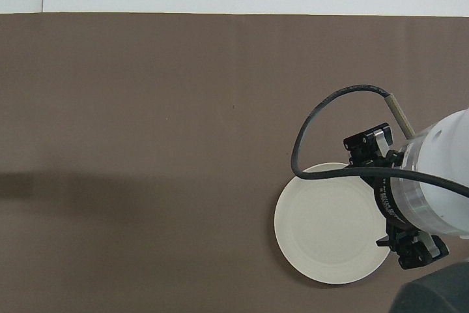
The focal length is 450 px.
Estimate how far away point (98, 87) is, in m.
0.885
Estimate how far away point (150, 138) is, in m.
0.876
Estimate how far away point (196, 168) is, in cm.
87.0
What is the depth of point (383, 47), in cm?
89.2
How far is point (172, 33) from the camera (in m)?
0.891
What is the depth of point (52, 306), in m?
0.837
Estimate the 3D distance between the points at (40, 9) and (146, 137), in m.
0.344
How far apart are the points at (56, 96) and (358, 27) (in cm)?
61.7
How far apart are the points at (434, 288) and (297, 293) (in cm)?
62.3
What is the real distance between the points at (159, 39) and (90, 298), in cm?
52.4
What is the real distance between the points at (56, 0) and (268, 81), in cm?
45.8
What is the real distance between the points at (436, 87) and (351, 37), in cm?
19.6
